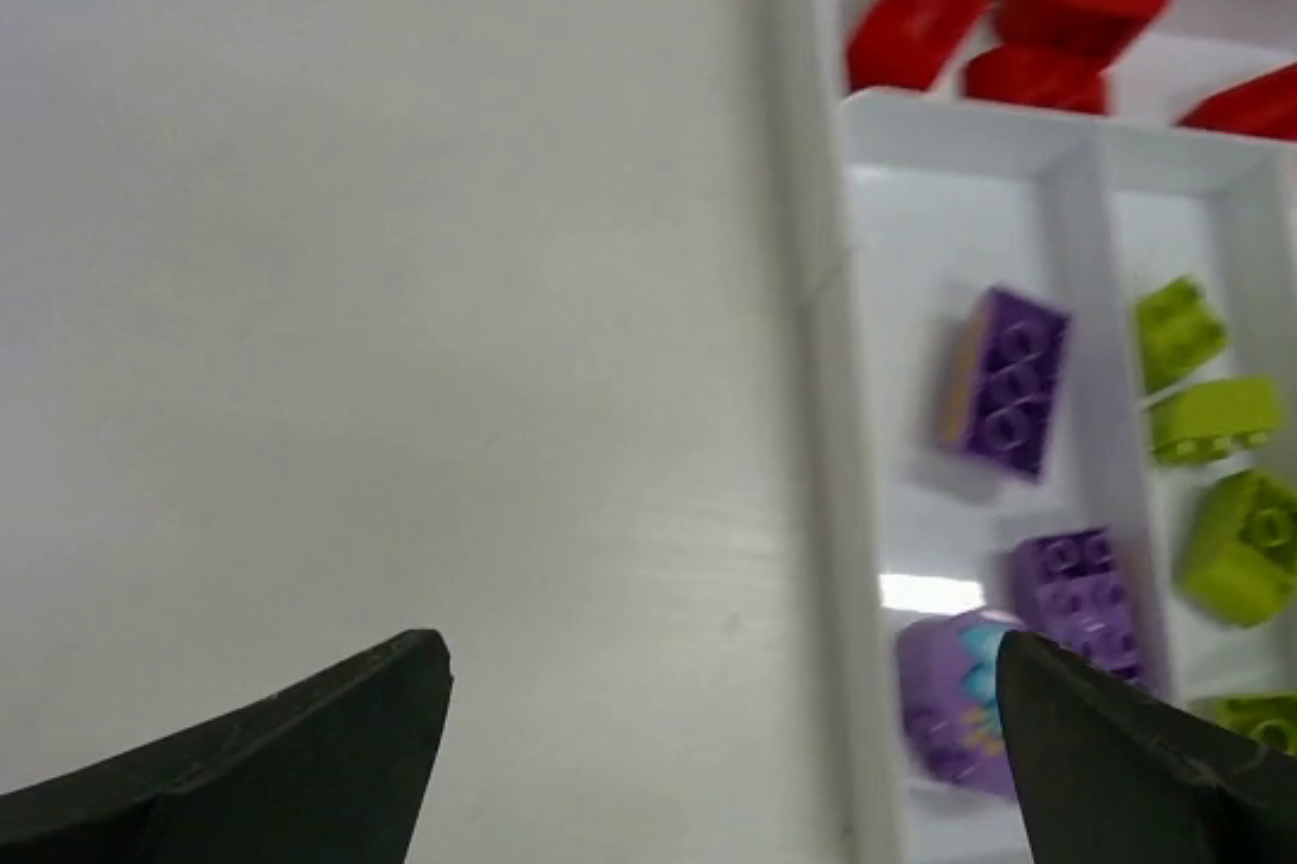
To reach the purple brick at pixel (996,422), does the lime green brick at pixel (1247,558) need to go left or right, judging by the image?
Left

As seen in the frame, should the purple brick at pixel (996,422) be carried up or down to reach the lime green brick at pixel (1247,558)?
Down

So if the purple brick at pixel (996,422) were to go to where the white tray at pixel (939,199) is, what's that move in the camera's left/right, up/down and forward/back? No need to be exact.
1 cm to the left, 9 cm up, 3 cm forward

Considering the gripper fingers open to 5 cm, is the purple brick at pixel (996,422) too wide to fit between them? Answer yes or no.
No

